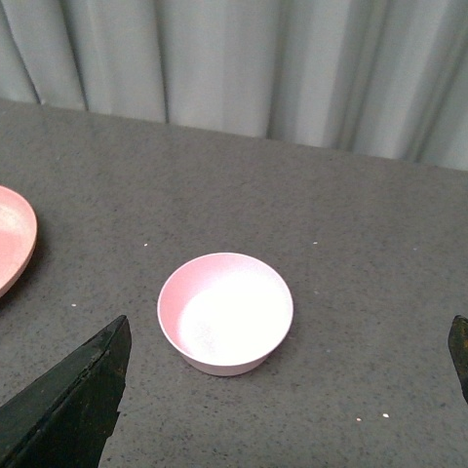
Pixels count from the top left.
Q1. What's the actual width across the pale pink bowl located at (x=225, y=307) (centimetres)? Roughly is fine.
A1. 12

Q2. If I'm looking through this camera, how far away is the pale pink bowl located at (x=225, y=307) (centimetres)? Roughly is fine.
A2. 40

